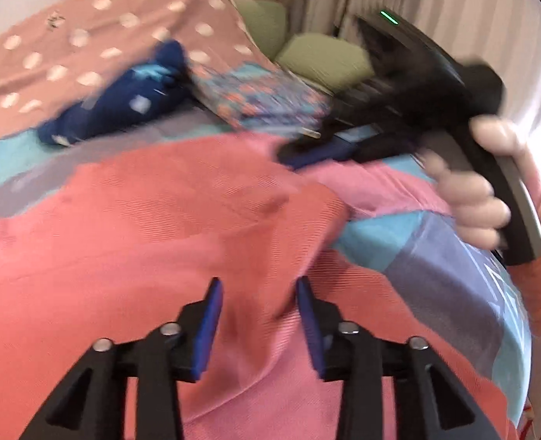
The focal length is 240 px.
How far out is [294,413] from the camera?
10.1cm

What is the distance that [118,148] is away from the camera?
0.236 meters

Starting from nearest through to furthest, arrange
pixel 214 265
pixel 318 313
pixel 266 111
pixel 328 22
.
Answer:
pixel 318 313 < pixel 214 265 < pixel 266 111 < pixel 328 22

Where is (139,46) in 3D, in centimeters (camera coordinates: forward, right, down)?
(56.8, -44.5, -60.7)

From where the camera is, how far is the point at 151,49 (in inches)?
23.23

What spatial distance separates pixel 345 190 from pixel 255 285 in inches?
5.62

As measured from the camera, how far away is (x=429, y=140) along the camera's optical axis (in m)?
0.122

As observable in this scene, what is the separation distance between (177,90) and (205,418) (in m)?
0.419

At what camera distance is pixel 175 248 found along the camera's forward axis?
161 mm

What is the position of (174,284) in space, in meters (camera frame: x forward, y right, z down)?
(0.143, -0.063, 0.042)

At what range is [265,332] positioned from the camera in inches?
4.86

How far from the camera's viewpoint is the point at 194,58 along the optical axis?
67.9 cm

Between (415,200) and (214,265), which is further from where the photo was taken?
(415,200)

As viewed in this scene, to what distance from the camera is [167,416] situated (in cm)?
3.9

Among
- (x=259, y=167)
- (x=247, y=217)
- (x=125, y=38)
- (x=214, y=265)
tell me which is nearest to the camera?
(x=214, y=265)

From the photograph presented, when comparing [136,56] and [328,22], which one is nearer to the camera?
[136,56]

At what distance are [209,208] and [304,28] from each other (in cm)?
141.8

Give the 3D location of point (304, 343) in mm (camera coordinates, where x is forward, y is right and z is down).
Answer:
(131, 22, 75)

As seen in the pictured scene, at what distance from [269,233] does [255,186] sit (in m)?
0.054

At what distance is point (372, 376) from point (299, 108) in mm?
309

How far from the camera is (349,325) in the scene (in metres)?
0.078

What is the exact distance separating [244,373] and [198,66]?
15.64 inches

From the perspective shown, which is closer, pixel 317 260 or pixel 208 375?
pixel 208 375
